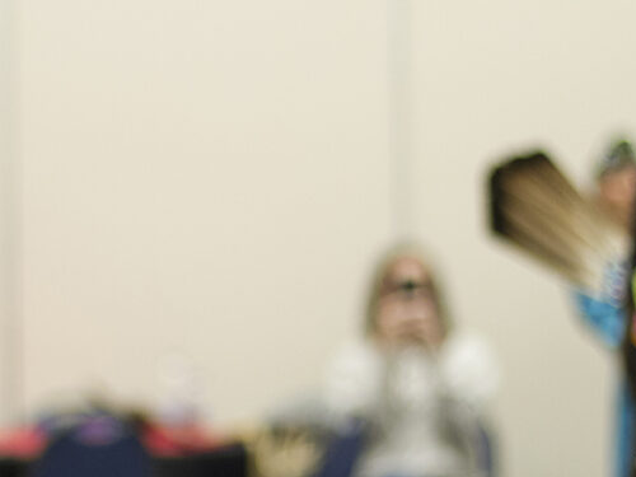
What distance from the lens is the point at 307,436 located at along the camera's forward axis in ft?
28.8

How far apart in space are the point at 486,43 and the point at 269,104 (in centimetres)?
77

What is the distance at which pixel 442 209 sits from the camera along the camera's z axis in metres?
10.7

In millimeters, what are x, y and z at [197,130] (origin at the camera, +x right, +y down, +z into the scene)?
(-381, -343, 10514)

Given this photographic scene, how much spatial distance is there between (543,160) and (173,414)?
400 centimetres

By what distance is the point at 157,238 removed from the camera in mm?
10421

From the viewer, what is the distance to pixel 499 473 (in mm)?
10448

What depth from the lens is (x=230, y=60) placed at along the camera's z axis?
1057 cm

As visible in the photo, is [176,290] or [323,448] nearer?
[323,448]

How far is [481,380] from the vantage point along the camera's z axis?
9.88m

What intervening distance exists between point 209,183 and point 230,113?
0.79 feet

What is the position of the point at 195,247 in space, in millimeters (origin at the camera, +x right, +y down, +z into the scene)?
(-388, 28, 10465)

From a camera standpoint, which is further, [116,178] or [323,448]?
[116,178]

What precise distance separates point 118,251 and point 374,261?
85cm

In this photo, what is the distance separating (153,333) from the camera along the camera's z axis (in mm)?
10374

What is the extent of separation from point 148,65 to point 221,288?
29.2 inches

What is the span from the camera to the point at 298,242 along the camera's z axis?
10589 millimetres

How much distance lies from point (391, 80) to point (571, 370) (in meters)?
1.11

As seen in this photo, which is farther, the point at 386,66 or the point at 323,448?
the point at 386,66

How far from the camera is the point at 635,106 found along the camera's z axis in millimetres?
10868

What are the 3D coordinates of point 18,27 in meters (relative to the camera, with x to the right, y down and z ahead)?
(-0.92, -0.65, 10.21)
